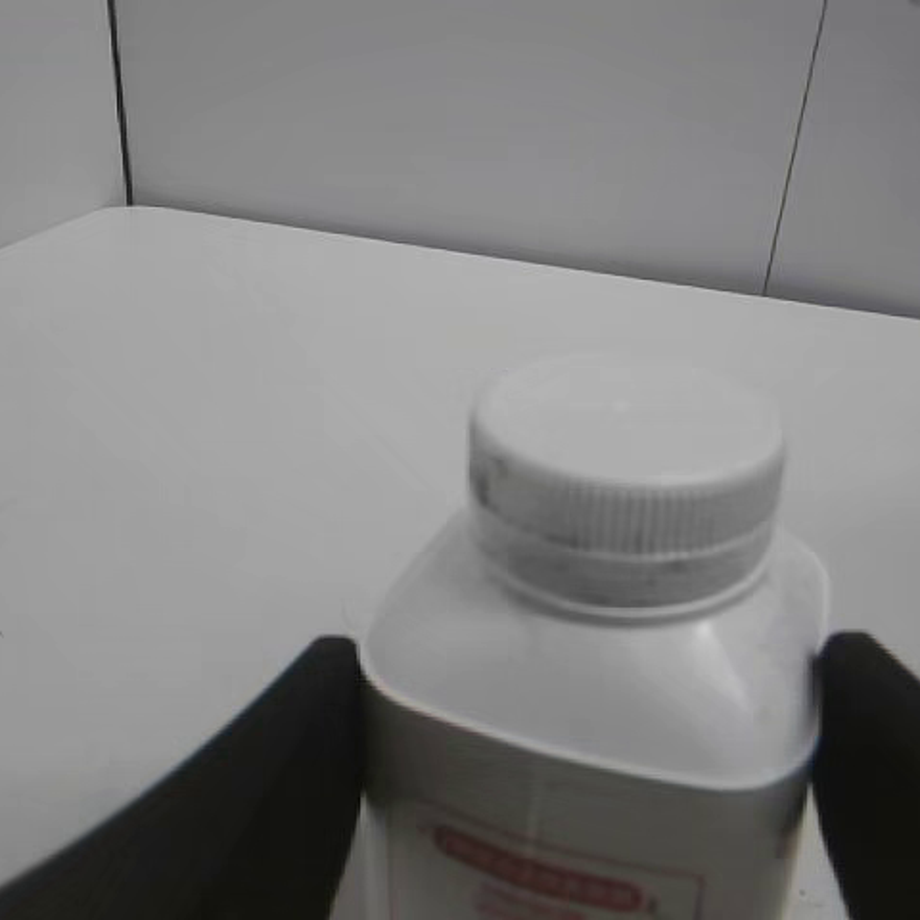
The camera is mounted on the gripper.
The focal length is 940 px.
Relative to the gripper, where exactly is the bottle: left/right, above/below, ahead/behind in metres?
left: 0.001, then up: 0.020, then back: 0.019
